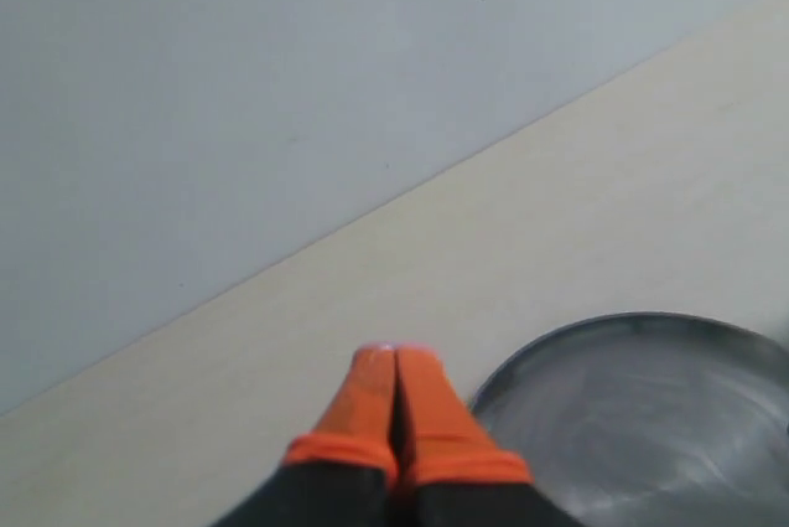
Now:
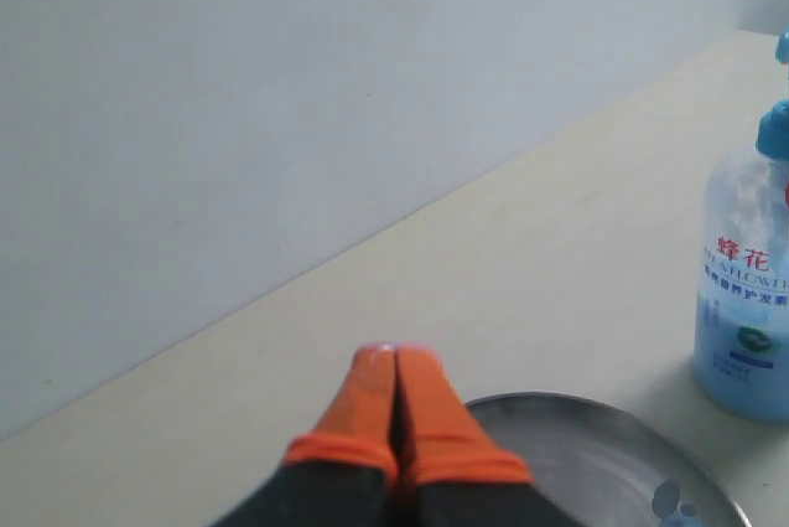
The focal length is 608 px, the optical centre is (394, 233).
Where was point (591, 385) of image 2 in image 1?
[725, 306]
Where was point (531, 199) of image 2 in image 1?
[662, 105]
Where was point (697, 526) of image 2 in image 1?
out of view
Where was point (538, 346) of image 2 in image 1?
[665, 264]
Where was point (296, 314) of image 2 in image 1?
[408, 224]
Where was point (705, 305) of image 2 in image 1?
out of view
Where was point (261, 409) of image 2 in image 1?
[378, 314]
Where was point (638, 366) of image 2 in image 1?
[780, 288]
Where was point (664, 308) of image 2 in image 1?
out of view
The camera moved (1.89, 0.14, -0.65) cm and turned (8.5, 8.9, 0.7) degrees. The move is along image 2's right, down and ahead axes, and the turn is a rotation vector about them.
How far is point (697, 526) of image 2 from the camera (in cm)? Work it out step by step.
In image 1: out of view, so can't triangulate
Depth: about 38.1 cm
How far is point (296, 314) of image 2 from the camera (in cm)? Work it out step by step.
In image 1: (408, 224)
Lens distortion: small
Corrected for the turn = (408, 224) rotated by (-8.5, -8.9, -0.7) degrees = (313, 316)
Shift in x = 313 - 296 = 17 px
Pixels from centre = 313 - 394 = -81 px
Depth = (focal length * move right - pixels from centre * move ahead) / shift = (608 * 1.89 - (-81) * (-0.65)) / 17 = (1149.12 - 52.65) / 17 = 1096.47 / 17 = 64.5 cm
